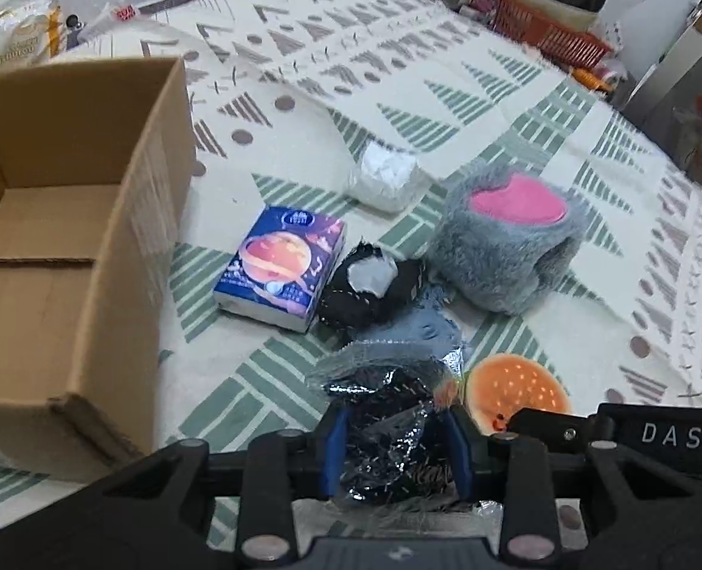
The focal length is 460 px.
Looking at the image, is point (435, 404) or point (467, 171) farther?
point (467, 171)

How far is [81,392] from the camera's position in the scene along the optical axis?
102mm

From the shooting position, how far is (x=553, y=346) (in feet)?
0.85

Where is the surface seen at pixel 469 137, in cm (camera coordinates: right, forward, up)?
(10.3, 38.0, 13.2)

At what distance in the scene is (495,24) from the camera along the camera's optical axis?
0.60 meters

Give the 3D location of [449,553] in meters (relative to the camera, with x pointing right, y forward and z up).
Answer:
(0.013, 0.056, -0.039)

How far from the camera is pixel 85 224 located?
0.24 metres

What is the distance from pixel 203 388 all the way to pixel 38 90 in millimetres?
199

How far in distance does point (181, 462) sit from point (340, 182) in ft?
0.82

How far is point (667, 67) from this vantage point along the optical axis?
19.44 inches

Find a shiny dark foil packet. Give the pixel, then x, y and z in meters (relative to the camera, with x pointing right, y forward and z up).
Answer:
[385,418], at (0.010, 0.134, -0.041)

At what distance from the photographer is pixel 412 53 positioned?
1.478 ft

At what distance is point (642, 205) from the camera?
0.38 metres

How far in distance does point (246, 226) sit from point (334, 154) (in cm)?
9.1

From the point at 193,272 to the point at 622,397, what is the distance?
0.28m

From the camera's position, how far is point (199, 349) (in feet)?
0.71

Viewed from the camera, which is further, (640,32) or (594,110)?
(640,32)

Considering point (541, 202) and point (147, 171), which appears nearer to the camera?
point (147, 171)
